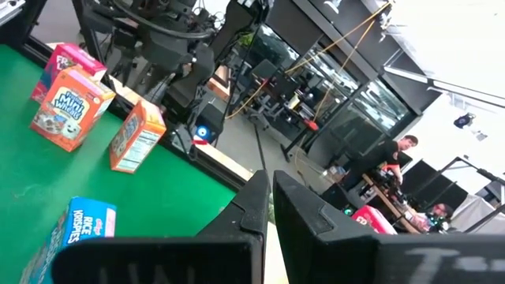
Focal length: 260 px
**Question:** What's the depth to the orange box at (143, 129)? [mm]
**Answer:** 449mm

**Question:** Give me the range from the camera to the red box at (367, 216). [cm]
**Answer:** 36.6cm

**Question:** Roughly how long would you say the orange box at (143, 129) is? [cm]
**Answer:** 14.0cm

